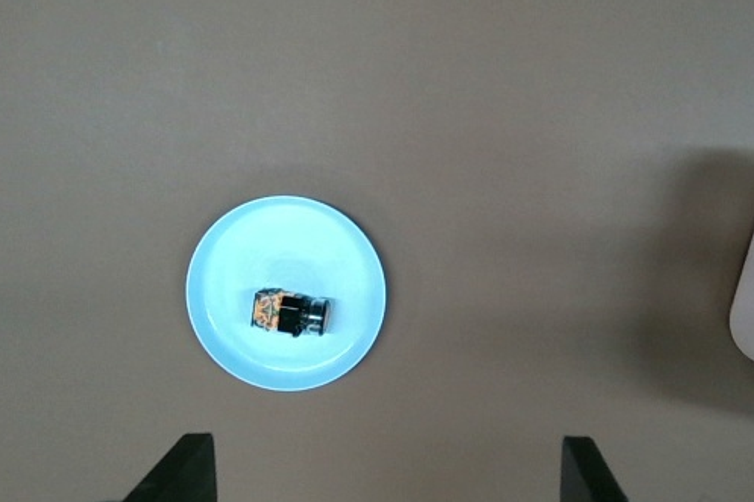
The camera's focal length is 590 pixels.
the tiny black orange-banded switch real-world length	0.068 m.
the blue plate width	0.186 m.
breadth of the tiny black orange-banded switch	0.037 m.
distance camera to the blue plate	0.557 m.
